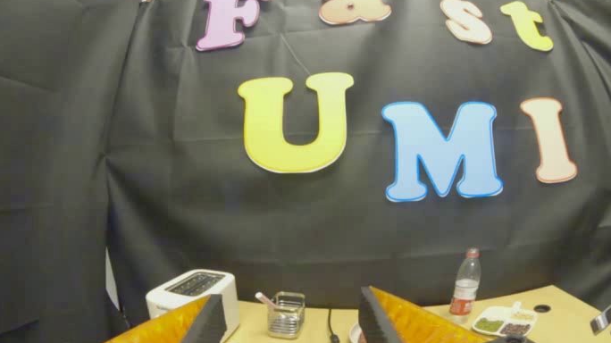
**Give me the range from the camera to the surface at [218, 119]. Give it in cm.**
Roughly 87.0 centimeters.

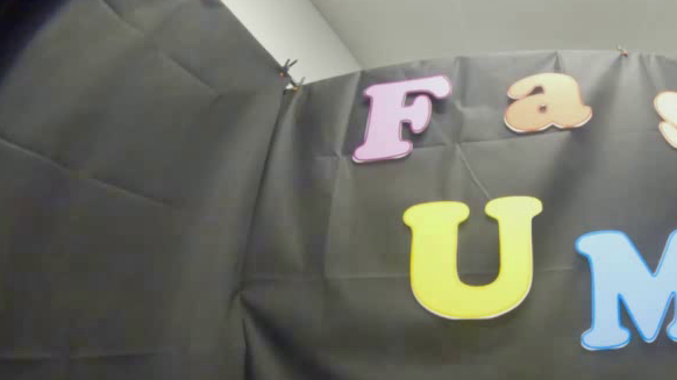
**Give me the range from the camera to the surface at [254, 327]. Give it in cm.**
Roughly 103.2 centimeters.

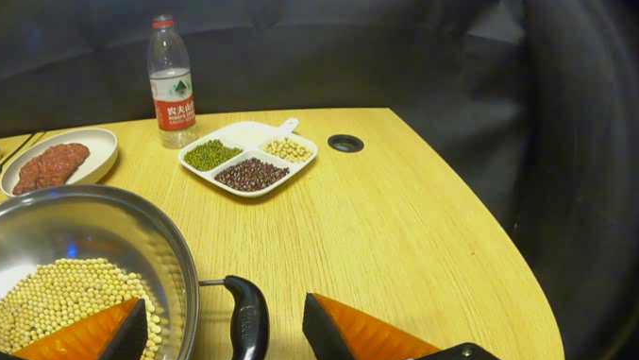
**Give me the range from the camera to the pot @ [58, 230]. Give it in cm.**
Roughly 20.5 centimeters.

